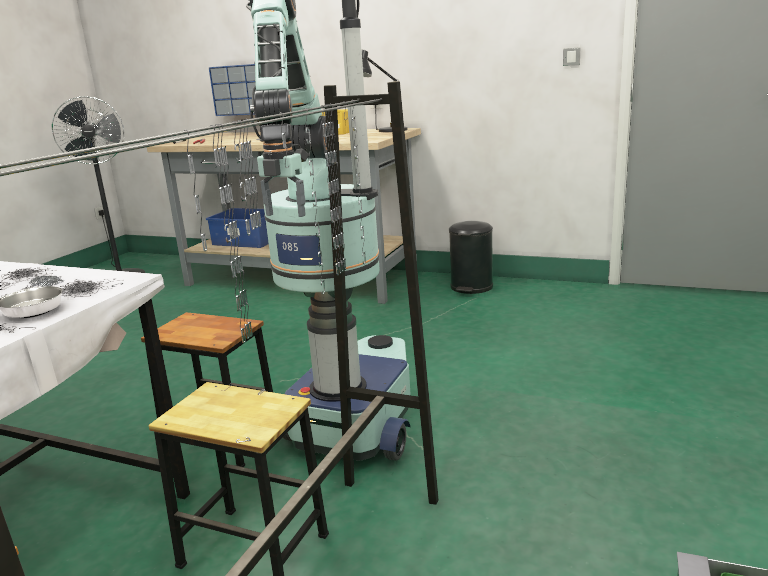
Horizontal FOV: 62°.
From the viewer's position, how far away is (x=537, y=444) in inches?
86.35

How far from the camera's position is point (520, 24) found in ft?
11.07

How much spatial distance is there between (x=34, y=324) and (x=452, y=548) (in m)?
1.23

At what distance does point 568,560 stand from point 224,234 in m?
2.94

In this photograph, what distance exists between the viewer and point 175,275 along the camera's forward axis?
4.33 meters

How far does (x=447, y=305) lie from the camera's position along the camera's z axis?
3.48 metres

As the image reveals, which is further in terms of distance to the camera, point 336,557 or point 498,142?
point 498,142

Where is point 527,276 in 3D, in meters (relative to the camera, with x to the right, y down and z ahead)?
(0.862, -0.069, 3.811)

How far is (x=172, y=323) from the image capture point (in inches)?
88.90

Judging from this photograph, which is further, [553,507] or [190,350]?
[190,350]

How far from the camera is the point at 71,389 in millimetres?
2814

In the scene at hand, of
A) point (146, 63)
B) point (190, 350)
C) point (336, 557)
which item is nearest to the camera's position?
point (336, 557)

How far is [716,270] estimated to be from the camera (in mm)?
3407

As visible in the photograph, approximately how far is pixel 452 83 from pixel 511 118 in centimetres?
39.4

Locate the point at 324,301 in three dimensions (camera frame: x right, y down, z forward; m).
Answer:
(-0.189, 0.043, 2.014)

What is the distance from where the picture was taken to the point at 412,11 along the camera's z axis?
3.56 meters

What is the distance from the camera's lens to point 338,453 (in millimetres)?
1603

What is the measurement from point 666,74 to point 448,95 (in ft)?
3.76

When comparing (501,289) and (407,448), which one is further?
(501,289)

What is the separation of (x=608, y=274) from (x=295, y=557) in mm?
2546

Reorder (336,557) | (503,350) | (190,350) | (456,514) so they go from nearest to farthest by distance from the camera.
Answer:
(336,557)
(456,514)
(190,350)
(503,350)

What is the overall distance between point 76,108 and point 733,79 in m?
3.72

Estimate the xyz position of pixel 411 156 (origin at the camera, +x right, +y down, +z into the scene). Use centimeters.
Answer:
(16.4, -78.4, 378.1)
